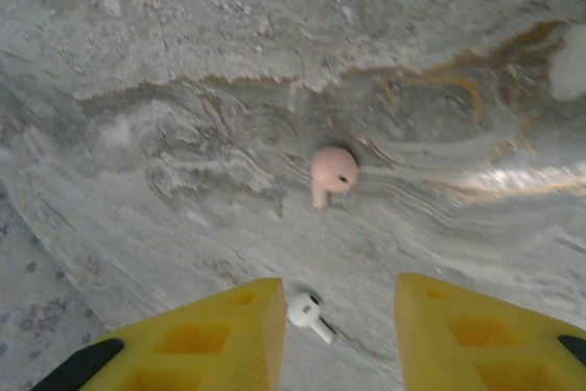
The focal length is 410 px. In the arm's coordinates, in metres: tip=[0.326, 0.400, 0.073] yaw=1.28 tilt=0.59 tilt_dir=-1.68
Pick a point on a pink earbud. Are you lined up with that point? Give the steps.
Pink earbud: at (334, 173)
Going straight down, the gripper lands at: (429, 177)
Offset right in the image ≈ -0.029 m
Offset up in the image ≈ -0.002 m
Image right, in the arm's axes = (cos(yaw), sin(yaw)) = (cos(1.28), sin(1.28)) = (0.287, 0.958)
Image up, in the arm's axes = (-sin(yaw), cos(yaw)) = (-0.958, 0.287)
Move = offset right * image right + offset up * image up = -0.029 * (0.287, 0.958) + (-0.002) * (-0.958, 0.287) = (-0.006, -0.028) m
Goal = tip + move = (0.326, 0.400) + (-0.006, -0.028) = (0.320, 0.372) m
Distance to move = sqrt((-0.006)^2 + (-0.028)^2) = 0.029 m
Lined up (within 0.02 m)? 0.029 >= 0.02, so no
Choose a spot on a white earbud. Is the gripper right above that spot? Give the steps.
White earbud: at (306, 312)
Going straight down, the gripper lands at: (429, 177)
Offset right in the image ≈ -0.049 m
Offset up in the image ≈ -0.096 m
Image right, in the arm's axes = (cos(yaw), sin(yaw)) = (cos(1.28), sin(1.28)) = (0.287, 0.958)
Image up, in the arm's axes = (-sin(yaw), cos(yaw)) = (-0.958, 0.287)
Move = offset right * image right + offset up * image up = -0.049 * (0.287, 0.958) + (-0.096) * (-0.958, 0.287) = (0.078, -0.074) m
Goal = tip + move = (0.326, 0.400) + (0.078, -0.074) = (0.404, 0.326) m
Distance to move = sqrt(0.078^2 + (-0.074)^2) = 0.108 m
Lined up (within 0.02 m)? 0.108 >= 0.02, so no
